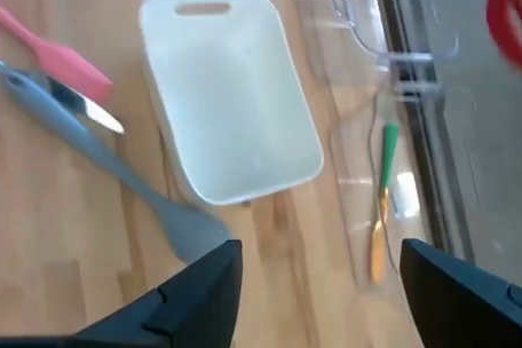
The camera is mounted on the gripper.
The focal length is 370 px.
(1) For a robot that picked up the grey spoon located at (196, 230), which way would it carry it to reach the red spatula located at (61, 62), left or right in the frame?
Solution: left
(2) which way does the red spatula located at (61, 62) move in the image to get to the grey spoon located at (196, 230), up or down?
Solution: down
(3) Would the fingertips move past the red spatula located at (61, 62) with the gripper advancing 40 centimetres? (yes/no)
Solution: Yes
